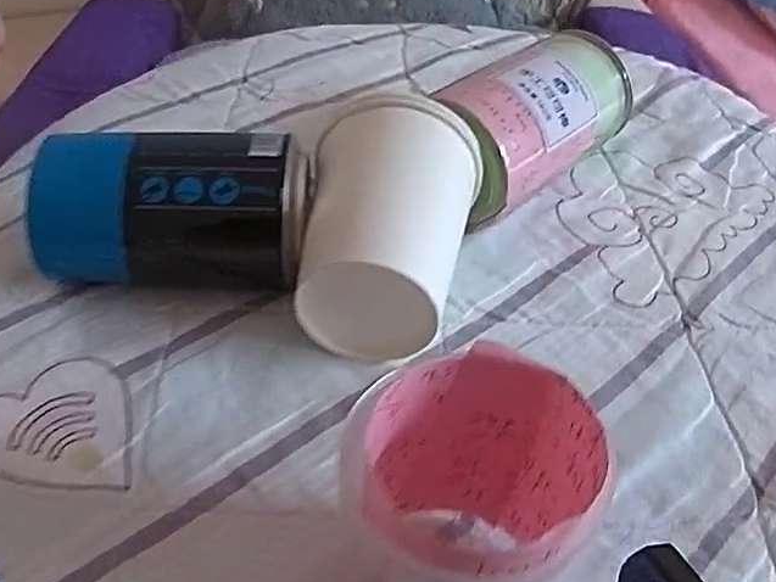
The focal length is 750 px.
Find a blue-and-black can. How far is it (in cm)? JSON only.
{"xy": [161, 203], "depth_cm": 28.6}
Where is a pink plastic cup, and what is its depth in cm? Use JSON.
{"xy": [472, 496], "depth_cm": 21.4}
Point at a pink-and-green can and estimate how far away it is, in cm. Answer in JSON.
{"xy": [545, 112], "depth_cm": 32.5}
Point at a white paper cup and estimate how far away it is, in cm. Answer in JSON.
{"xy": [392, 228], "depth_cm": 26.4}
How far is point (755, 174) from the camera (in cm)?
38.6
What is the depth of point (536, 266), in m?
0.33
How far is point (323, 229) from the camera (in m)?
0.27
